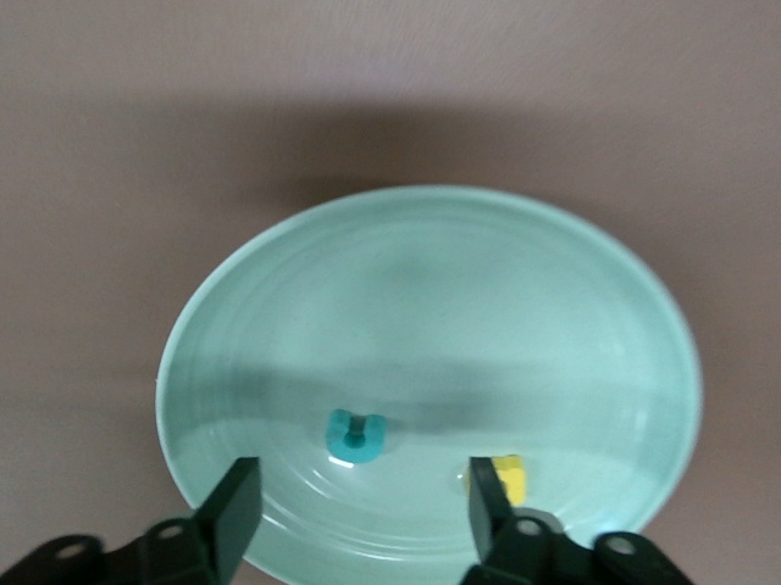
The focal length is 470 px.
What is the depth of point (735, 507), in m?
0.22
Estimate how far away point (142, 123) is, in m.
0.15
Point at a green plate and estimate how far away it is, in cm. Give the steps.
Pixel: (428, 293)
Edge pixels: (156, 385), (701, 385)
Size in the image = 701 - 156 = 545 px
True size ≈ 18.8 cm
Depth = focal length * true size / size in the image = 470 * 18.8 / 545 = 16.2 cm
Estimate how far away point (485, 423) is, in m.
0.20
